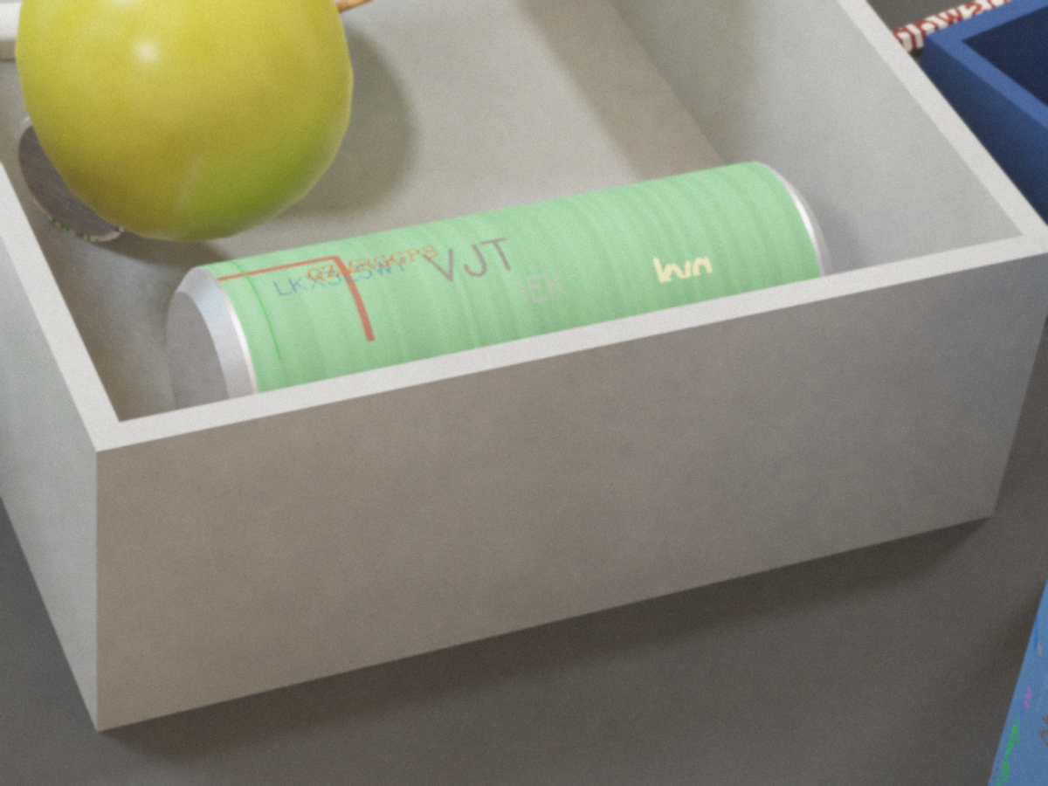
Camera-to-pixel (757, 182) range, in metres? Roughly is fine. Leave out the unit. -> 0.66
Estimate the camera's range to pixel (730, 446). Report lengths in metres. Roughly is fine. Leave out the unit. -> 0.62
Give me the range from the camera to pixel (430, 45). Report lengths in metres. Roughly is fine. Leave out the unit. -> 0.78
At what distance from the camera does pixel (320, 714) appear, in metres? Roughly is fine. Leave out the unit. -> 0.61
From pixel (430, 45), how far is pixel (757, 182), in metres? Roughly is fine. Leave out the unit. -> 0.14
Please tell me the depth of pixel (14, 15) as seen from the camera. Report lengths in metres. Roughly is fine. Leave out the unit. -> 0.76
